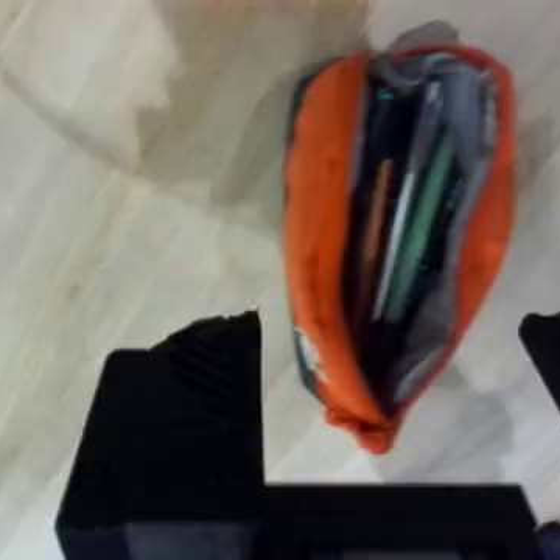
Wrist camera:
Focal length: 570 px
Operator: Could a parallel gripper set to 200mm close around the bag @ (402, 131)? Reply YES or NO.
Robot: YES
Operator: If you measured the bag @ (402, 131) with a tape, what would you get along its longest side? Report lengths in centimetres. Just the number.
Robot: 20
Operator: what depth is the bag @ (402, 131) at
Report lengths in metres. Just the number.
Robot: 0.28
